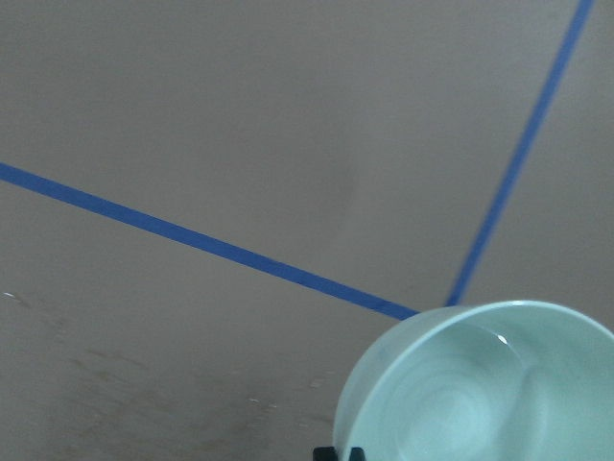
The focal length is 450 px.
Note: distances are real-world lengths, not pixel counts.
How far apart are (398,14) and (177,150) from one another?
178 millimetres

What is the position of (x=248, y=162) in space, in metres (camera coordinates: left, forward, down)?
(0.040, 0.309, -0.048)

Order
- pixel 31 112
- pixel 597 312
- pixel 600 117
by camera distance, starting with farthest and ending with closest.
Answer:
pixel 597 312, pixel 600 117, pixel 31 112

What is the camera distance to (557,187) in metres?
0.34

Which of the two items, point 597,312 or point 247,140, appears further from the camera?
point 597,312

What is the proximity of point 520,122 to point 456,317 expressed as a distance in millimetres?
224

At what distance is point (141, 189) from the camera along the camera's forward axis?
0.30 m

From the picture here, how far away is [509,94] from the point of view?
0.33 metres

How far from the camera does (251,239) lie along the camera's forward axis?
316 mm

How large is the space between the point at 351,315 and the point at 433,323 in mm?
164

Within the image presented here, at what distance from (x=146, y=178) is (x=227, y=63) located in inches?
3.72

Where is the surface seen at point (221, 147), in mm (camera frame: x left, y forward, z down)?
(59, 305, -58)

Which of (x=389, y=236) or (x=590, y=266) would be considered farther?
(x=590, y=266)

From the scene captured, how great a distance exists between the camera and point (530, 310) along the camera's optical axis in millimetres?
182

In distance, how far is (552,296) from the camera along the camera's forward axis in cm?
35.4

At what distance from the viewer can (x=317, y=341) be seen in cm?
33.2

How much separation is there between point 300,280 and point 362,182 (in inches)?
3.30

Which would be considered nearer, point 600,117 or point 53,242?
point 53,242

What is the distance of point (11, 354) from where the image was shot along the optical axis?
304mm

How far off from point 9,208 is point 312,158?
0.671 feet

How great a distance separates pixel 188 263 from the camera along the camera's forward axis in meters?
0.31

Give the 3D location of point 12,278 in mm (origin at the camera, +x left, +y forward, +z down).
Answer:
(198, 298, 31)

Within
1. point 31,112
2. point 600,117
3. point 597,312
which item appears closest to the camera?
point 31,112
